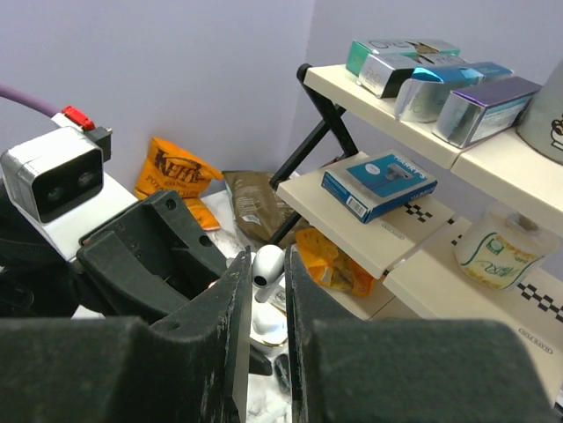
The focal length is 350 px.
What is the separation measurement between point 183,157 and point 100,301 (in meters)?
0.563

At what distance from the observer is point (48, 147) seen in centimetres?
17.7

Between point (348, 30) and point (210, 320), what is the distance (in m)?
0.840

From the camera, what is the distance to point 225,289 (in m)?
0.099

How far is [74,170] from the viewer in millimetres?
184

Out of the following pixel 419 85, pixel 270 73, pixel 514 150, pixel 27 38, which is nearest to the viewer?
pixel 419 85

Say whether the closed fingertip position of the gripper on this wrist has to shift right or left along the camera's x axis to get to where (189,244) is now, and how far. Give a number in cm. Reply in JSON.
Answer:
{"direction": "left", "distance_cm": 5.5}

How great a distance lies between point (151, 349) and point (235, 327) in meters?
0.045

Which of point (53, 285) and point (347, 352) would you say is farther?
point (53, 285)

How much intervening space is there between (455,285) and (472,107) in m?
0.272

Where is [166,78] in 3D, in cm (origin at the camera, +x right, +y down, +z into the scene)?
(-23.3, -26.7, 68.2)

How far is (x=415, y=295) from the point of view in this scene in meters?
0.468

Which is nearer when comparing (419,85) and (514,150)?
(419,85)

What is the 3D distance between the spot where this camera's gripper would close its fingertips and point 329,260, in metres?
0.532

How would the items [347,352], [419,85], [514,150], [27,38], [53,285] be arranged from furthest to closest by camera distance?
[27,38] > [514,150] > [419,85] > [53,285] > [347,352]

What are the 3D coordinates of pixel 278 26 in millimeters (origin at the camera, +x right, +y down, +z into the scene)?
(-12, -423, 781)

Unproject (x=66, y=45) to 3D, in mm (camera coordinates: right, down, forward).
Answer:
(-345, -266, 541)

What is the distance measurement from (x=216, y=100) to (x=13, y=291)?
61.4 centimetres

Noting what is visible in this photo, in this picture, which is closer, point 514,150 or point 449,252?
point 514,150

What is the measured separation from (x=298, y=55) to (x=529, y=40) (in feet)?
1.627

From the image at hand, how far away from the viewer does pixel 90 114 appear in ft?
2.051

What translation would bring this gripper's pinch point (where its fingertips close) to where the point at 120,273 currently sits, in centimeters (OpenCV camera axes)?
(-8.5, 1.4, 4.2)

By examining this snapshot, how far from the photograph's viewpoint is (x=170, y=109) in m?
0.726

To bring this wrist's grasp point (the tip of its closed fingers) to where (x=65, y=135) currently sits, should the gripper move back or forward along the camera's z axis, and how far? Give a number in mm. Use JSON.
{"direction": "forward", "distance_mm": 36}

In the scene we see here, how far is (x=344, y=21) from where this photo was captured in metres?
0.775

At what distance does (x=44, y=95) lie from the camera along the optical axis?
561 mm

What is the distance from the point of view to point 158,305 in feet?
0.636
